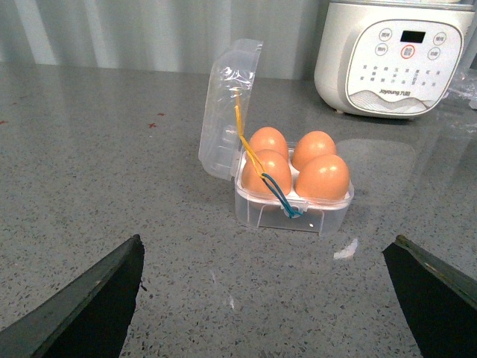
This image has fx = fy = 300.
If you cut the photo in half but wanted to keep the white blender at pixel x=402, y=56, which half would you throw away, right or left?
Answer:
Left
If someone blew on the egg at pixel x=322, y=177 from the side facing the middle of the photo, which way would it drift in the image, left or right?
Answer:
Right
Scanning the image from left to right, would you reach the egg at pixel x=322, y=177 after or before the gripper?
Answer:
After
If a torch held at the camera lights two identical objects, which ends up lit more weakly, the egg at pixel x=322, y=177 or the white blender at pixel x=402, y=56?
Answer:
The white blender
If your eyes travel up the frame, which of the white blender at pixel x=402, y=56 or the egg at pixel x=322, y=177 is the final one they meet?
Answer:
The white blender
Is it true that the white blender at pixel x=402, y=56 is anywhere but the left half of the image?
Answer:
Yes
